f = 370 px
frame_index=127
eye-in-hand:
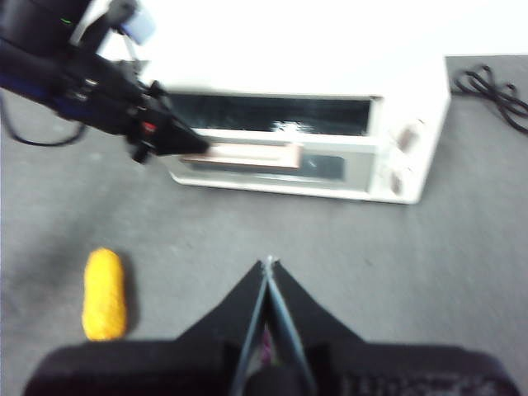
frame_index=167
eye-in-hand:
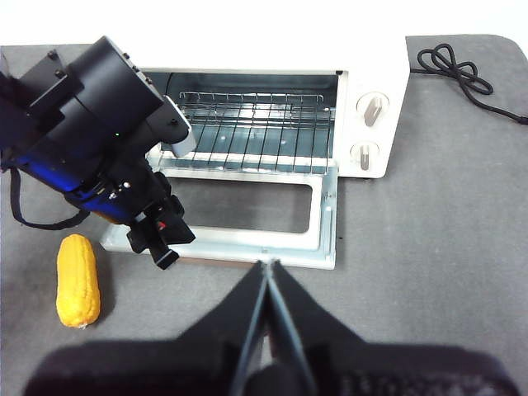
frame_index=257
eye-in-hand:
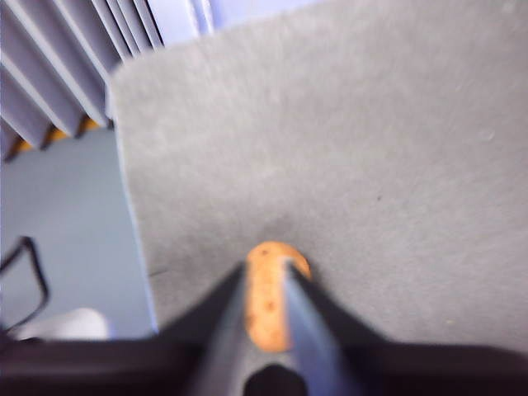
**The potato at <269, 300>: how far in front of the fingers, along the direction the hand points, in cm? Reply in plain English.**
Ignoring sideways offset, the potato at <269, 300> is ahead of the fingertips along the approach axis by 14.0 cm.

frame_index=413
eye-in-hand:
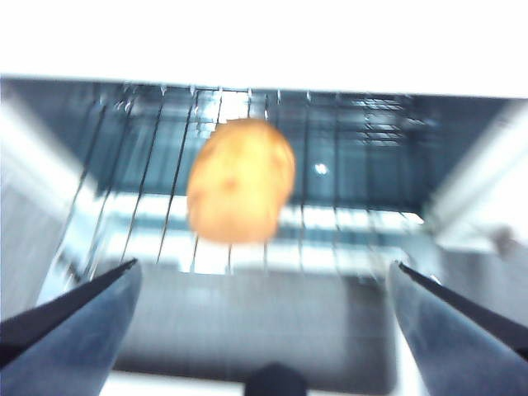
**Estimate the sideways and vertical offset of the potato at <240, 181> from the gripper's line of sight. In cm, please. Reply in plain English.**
In the wrist camera view, aligning the jaws with the potato at <240, 181> takes a move of 1.7 cm to the left and 0.6 cm up.

